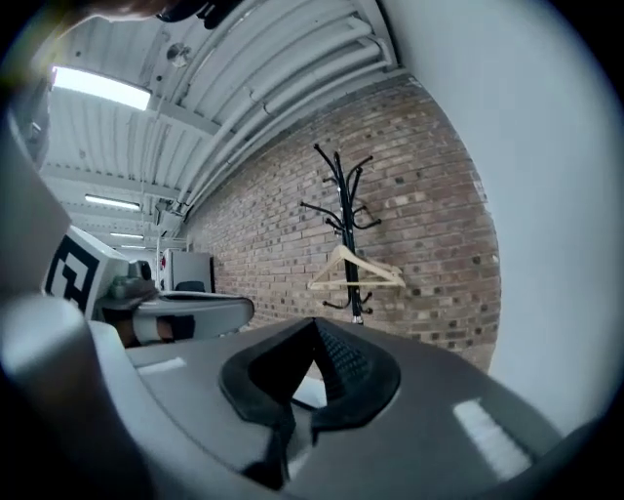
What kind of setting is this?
An indoor workspace or lab
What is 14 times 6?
14 times 6 is 84.
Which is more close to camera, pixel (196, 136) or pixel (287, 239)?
pixel (287, 239)
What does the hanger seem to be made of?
The hanger seems to be made of wood.
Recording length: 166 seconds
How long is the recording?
The recording is 166 seconds long.
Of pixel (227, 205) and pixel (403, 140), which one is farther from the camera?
pixel (227, 205)
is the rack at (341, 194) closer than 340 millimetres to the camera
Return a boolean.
false
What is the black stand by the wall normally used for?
Hanging up coats and hats
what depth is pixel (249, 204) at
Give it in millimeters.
~1340 millimetres
